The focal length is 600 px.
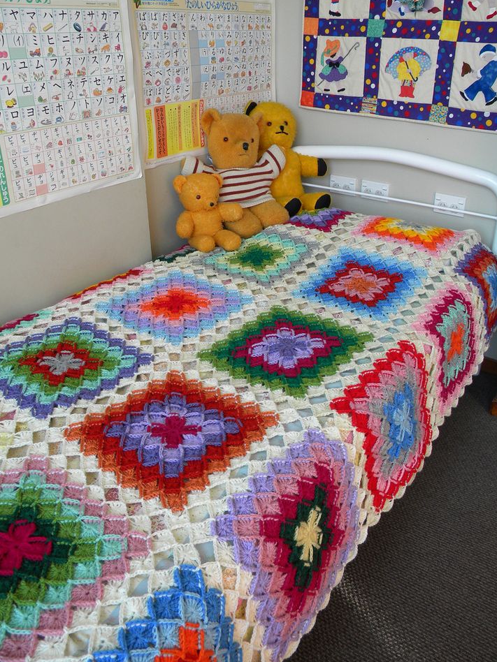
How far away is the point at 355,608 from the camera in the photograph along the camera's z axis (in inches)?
56.9

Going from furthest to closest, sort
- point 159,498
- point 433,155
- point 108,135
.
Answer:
point 433,155 → point 108,135 → point 159,498

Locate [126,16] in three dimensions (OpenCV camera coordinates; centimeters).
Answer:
(-33, -86, 163)

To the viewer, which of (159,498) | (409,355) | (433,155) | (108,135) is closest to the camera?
(159,498)

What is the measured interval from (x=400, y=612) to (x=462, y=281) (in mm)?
912

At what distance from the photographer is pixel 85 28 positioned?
153 cm

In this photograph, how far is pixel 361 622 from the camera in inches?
55.6

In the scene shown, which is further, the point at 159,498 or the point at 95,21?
the point at 95,21

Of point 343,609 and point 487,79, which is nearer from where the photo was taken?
point 343,609

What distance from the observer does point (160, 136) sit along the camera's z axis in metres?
1.92

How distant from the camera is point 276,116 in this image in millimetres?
2238

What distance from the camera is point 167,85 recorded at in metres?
1.89

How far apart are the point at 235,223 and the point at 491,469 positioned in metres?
1.14

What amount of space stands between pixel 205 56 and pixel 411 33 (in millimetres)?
689

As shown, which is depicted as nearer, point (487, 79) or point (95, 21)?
point (95, 21)

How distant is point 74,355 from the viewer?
1378mm

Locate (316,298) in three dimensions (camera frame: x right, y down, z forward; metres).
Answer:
(0.19, -0.09, 1.67)

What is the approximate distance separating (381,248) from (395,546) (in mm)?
886

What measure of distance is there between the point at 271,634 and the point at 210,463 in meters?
0.29

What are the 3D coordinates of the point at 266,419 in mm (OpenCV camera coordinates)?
(36, 175, 1189)

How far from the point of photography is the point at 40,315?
153 cm

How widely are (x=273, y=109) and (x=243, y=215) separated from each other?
50 centimetres

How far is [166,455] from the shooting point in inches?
43.1
